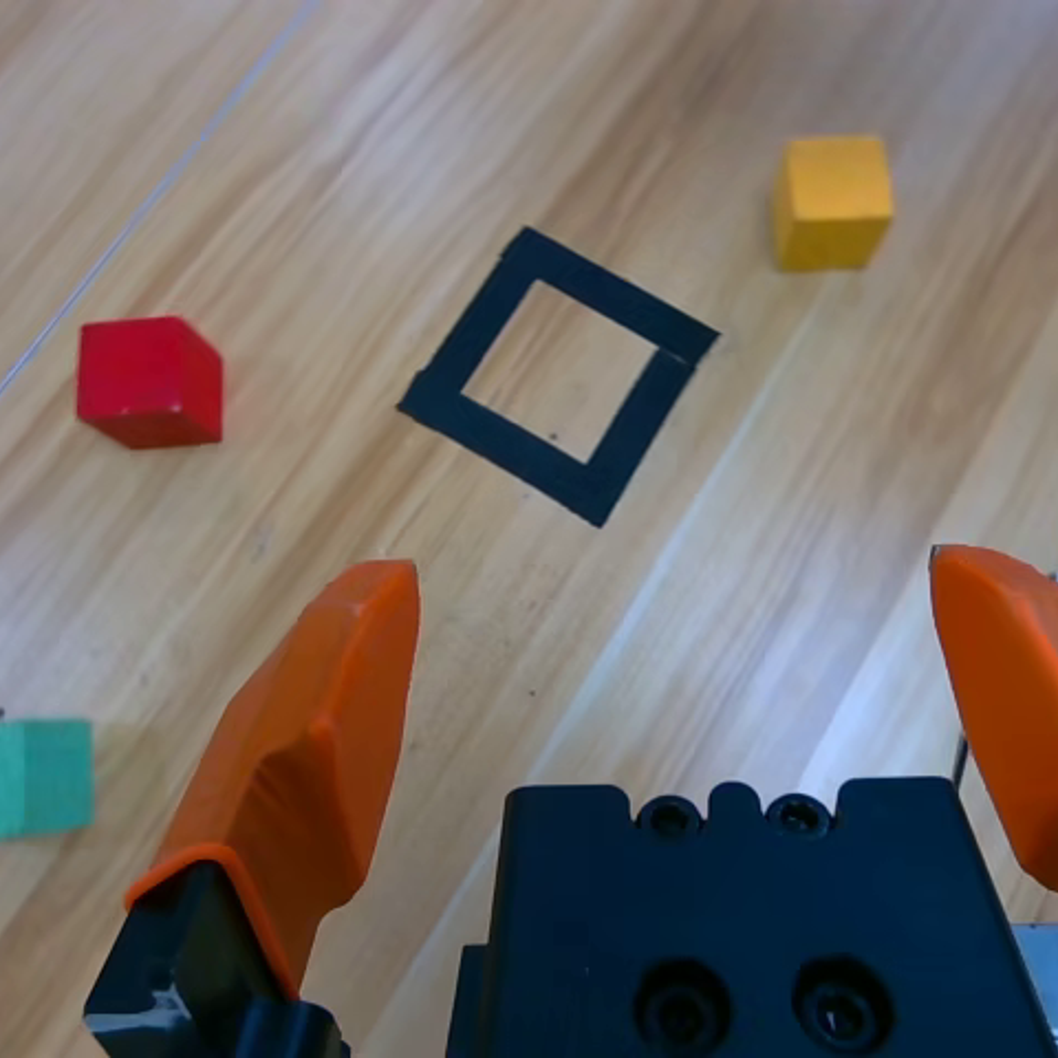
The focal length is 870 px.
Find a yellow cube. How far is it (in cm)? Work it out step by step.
Position in the image: (834, 199)
Opposite edges: (833, 137), (833, 270)
Span in the image = 270 - 137 = 133 px
Real span ≈ 5.3 cm
Distance from the camera = focal length · real span / span in the image = 870 · 5.3 / 133 = 34.7 cm
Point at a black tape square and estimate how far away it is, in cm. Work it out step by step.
Position in the image: (620, 289)
Opposite edges: (463, 313), (657, 431)
Span in the image = √((657 - 463)² + (431 - 313)²) = 227 px
Real span ≈ 10.1 cm
Distance from the camera = focal length · real span / span in the image = 870 · 10.1 / 227 = 38.7 cm
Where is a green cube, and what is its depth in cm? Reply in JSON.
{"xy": [5, 781], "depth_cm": 30.0}
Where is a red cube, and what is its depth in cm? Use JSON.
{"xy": [150, 382], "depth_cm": 33.1}
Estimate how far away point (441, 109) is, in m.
0.40
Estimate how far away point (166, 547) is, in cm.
35.9
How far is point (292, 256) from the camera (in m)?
0.39
